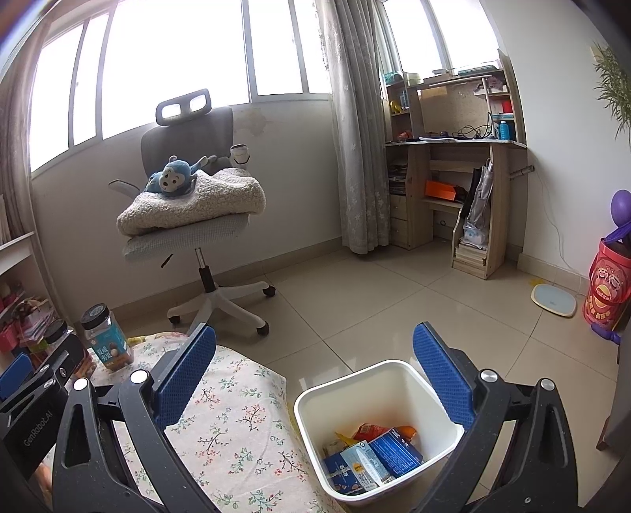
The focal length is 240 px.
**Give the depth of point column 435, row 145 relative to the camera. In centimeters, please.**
Approximately 140.5 centimeters.

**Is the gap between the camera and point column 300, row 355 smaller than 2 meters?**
Yes.

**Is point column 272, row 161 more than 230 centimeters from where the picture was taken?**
No.

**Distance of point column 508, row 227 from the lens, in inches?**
Roughly 43.2 inches.

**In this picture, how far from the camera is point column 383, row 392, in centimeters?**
The depth is 42.0 centimeters.

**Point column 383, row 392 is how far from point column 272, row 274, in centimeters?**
Approximately 115.8 centimeters.

